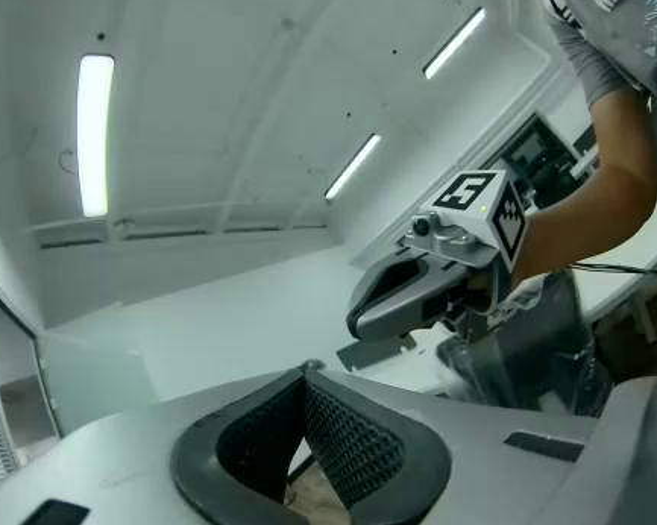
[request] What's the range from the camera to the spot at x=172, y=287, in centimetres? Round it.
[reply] 248 centimetres
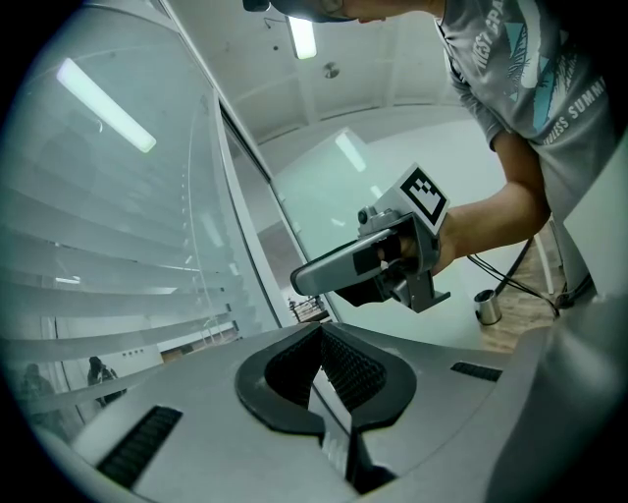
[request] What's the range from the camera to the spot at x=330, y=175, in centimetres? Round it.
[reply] 116 centimetres
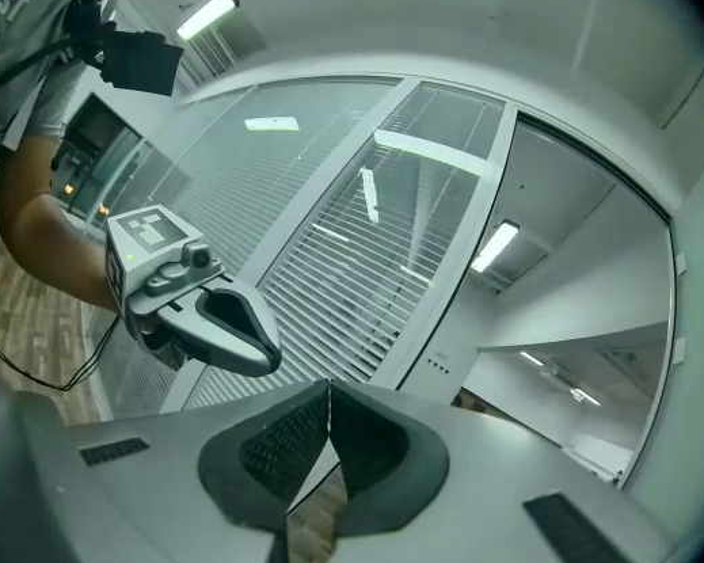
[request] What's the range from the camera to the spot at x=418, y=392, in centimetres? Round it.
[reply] 357 centimetres
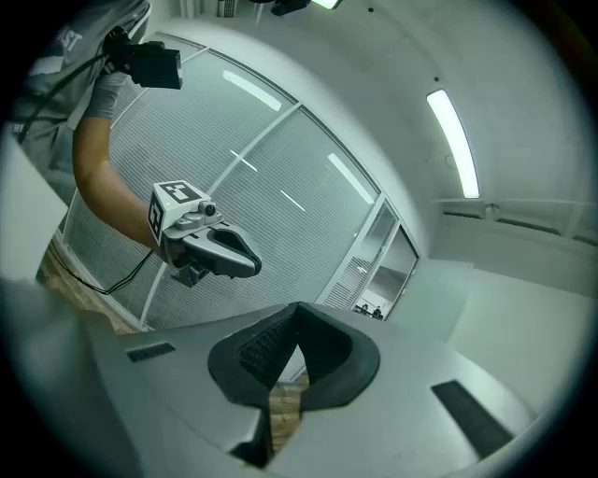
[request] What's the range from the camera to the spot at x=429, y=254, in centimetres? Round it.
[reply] 200 centimetres
